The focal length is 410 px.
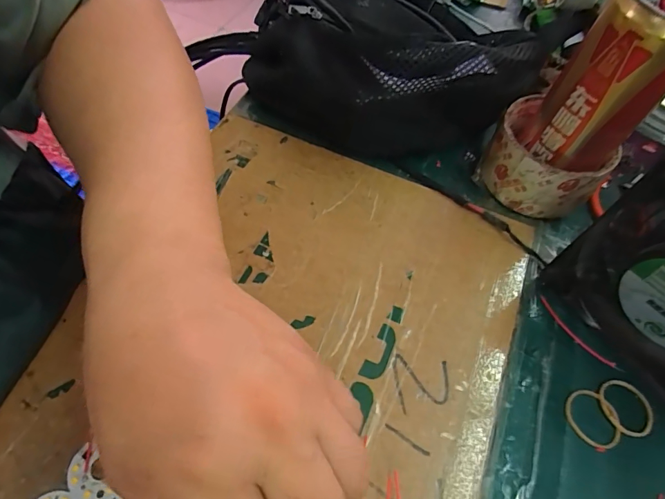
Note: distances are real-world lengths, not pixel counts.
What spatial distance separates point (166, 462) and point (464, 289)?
0.206 m

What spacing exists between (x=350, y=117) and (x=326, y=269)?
12.2cm

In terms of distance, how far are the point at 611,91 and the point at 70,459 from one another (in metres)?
0.347

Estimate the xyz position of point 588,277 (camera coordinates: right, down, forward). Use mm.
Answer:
(162, 18, 260)

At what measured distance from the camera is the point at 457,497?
211mm

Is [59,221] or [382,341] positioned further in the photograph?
[59,221]

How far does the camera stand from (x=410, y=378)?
0.240 metres

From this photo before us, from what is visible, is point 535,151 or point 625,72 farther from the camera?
point 535,151

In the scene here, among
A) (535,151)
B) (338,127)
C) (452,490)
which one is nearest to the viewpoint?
(452,490)

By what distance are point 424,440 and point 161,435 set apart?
149mm

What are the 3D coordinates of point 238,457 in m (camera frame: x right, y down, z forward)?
(-0.029, 0.064, 0.127)

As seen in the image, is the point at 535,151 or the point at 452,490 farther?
the point at 535,151

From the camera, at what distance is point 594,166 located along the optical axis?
27.9 cm

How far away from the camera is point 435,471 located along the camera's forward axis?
0.709ft

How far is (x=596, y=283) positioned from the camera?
25.6cm

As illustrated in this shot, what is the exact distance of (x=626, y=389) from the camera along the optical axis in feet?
0.817

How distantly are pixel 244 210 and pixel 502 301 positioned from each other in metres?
0.187

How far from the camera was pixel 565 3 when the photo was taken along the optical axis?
34.6 centimetres

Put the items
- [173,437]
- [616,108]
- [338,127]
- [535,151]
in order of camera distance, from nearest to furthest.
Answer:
[173,437] < [616,108] < [535,151] < [338,127]

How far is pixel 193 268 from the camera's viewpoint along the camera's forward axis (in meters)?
0.171

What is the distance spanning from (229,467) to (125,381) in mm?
45

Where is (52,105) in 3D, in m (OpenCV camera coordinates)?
(-0.159, -0.082, 0.234)

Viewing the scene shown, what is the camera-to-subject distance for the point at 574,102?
248 mm
